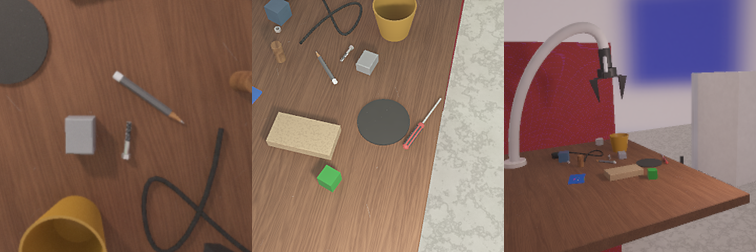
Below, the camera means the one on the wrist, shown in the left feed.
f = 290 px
Prompt: Depth of the block at [80, 135] from the viewer? Measure in centimeters.
Response: The camera is 32.1 centimetres from the block at [80, 135].

Prompt: From the camera, how far is the pencil at [146, 96]? Measure in centimeters.
Response: Roughly 32.9 centimetres.

Prompt: Q: distance between the pencil at [146, 96] and the bolt at [127, 142]? Measure in centimeters.
Response: ~5.7 centimetres

